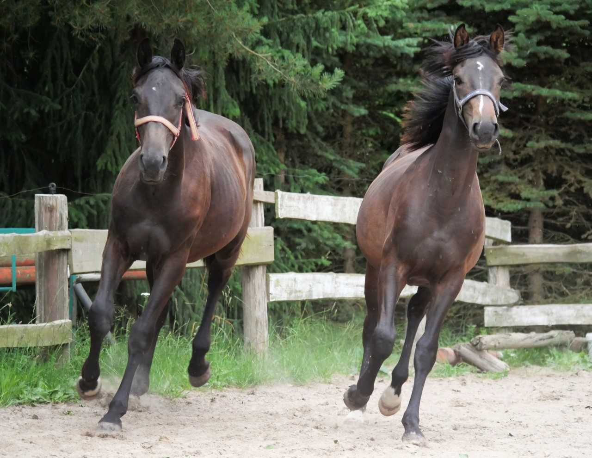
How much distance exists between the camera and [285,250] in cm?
1817

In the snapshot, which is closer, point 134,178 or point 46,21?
point 134,178

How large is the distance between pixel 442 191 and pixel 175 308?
6.96 metres

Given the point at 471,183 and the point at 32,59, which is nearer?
the point at 471,183

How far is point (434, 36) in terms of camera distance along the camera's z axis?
66.6 ft

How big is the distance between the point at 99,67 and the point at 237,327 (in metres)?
3.40

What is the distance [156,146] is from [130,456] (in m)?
1.81

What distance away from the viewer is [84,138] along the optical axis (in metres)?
15.7

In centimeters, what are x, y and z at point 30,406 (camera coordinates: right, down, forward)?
(-189, 126, 1051)

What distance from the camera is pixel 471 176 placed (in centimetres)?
968

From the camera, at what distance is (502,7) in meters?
19.0

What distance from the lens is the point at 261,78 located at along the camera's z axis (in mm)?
14922

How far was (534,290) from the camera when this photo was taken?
70.7 ft

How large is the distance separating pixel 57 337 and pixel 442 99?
11.6 feet

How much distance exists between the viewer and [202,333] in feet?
39.2

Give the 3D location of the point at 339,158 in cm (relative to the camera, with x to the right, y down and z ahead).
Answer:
(58, -94, 1970)

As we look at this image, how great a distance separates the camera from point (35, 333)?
11.1m

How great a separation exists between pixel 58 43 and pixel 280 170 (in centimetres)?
389

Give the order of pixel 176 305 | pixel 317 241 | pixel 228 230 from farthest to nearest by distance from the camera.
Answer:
pixel 317 241 > pixel 176 305 > pixel 228 230

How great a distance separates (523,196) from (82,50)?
685 centimetres

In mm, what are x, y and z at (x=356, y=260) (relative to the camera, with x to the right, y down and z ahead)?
(947, 497, 23156)

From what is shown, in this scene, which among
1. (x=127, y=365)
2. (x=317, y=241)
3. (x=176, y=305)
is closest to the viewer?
(x=127, y=365)

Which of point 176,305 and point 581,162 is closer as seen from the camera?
point 176,305
